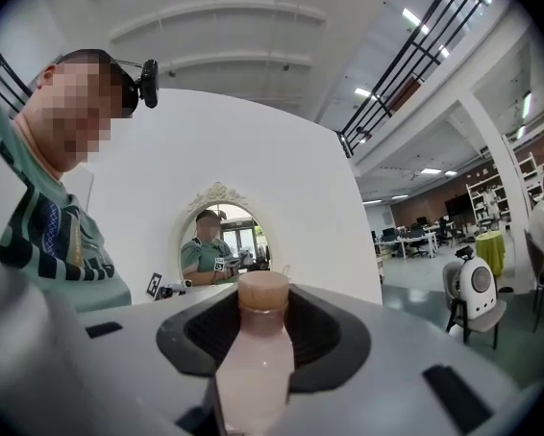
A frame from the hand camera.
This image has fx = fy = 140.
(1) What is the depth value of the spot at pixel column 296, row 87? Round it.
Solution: ~374 cm
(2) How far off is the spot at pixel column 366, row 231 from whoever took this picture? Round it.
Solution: ~87 cm
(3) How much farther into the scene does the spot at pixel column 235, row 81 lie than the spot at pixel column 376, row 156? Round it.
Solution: ~84 cm
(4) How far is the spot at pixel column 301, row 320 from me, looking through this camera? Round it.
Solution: ~8 cm
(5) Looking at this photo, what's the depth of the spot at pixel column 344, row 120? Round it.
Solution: ~436 cm
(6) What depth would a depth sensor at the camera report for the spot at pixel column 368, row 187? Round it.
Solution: ~418 cm
